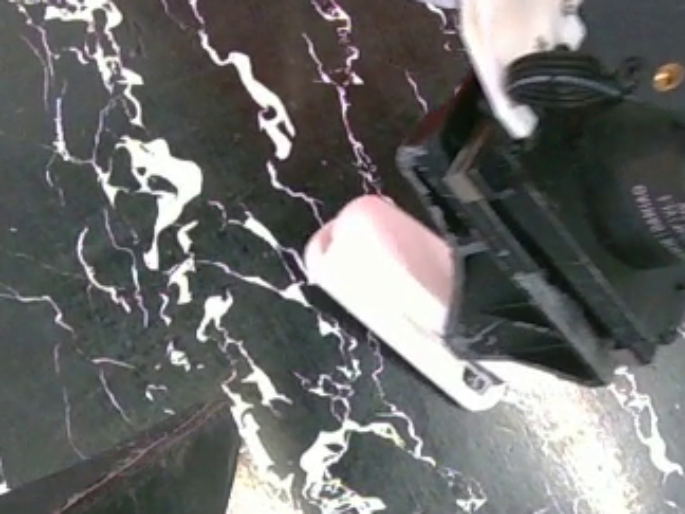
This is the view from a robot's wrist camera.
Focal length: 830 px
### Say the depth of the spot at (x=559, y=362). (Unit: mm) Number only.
268

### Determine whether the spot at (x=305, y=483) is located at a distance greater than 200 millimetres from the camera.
Yes.

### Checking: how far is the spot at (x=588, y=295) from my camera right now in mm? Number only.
223

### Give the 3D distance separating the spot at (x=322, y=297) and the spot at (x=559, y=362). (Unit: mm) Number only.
132

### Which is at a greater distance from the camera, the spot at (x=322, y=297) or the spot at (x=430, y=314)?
spot at (x=322, y=297)

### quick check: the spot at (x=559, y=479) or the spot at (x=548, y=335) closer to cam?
spot at (x=548, y=335)

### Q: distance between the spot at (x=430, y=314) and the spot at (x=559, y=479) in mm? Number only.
112

